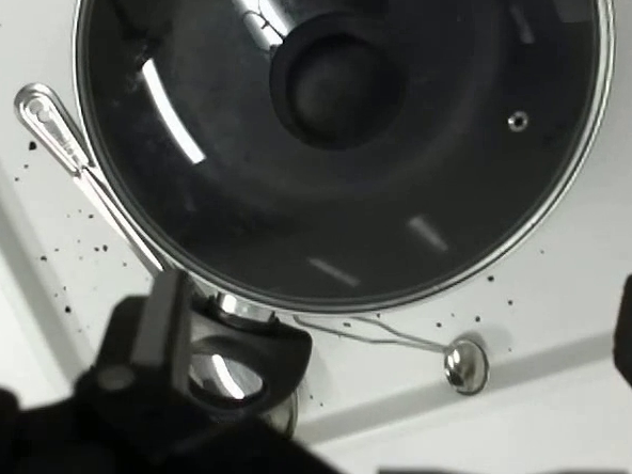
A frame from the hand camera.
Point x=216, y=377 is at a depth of 441mm.
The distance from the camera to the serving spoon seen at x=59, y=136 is 497mm.
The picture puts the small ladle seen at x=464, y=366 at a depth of 550mm.
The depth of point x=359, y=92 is 383mm.
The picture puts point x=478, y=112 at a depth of 458mm.
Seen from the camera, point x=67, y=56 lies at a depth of 485mm.
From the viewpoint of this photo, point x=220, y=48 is 469mm away.
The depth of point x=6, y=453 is 95mm.
